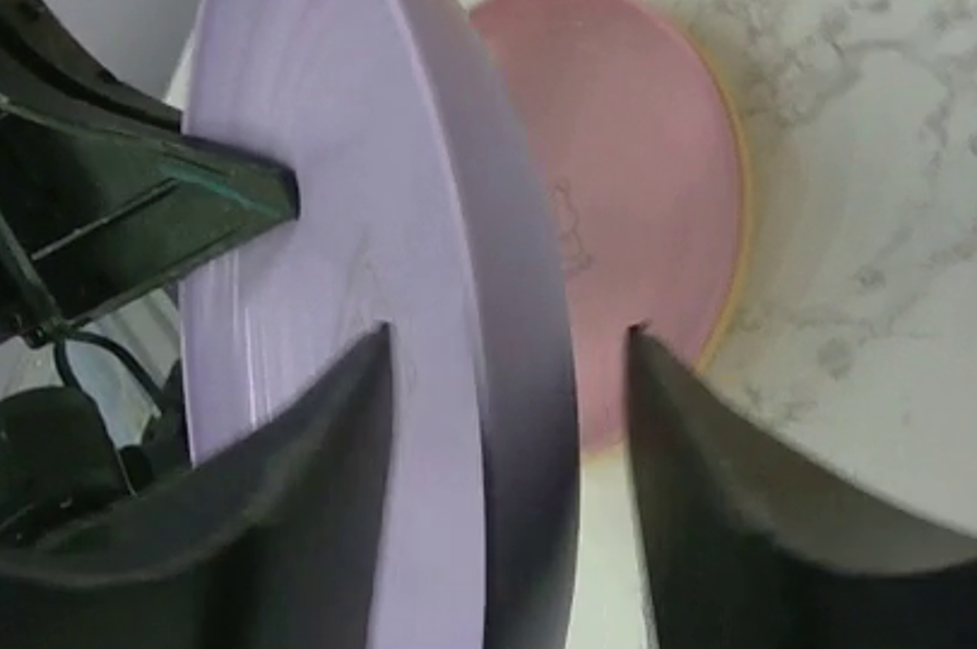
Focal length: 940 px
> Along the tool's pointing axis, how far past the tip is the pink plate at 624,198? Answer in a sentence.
Moving straight along its axis, the tool tip reaches the level of the pink plate at 624,198 after 17.4 cm.
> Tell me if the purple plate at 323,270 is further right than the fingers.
No
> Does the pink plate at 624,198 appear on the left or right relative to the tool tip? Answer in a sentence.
Relative to my fingers, the pink plate at 624,198 is on my right.
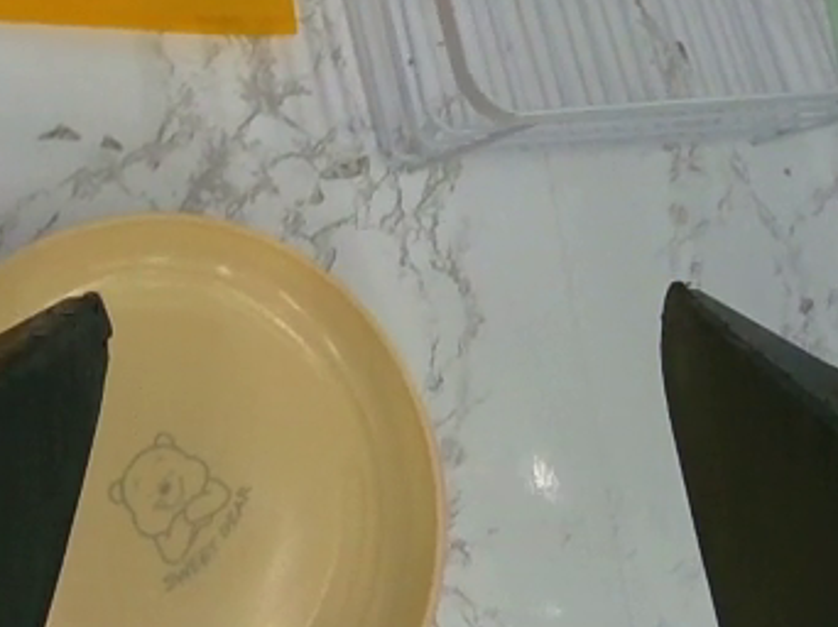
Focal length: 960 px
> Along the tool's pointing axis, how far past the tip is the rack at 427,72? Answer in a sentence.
Moving straight along its axis, the tool tip reaches the level of the rack at 427,72 after 27.5 cm.
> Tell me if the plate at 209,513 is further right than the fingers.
No
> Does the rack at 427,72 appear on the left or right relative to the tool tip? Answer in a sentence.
Relative to my fingers, the rack at 427,72 is on my right.
